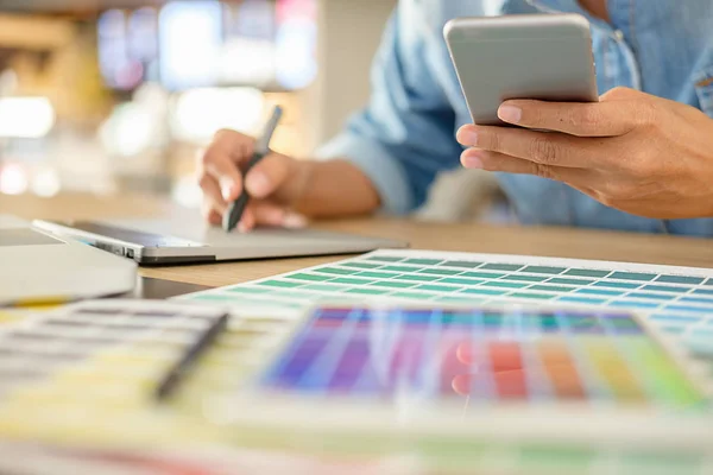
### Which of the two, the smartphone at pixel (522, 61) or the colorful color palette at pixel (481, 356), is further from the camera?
smartphone

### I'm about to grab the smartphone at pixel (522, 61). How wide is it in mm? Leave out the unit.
71

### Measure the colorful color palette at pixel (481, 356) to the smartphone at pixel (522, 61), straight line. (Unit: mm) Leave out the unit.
201

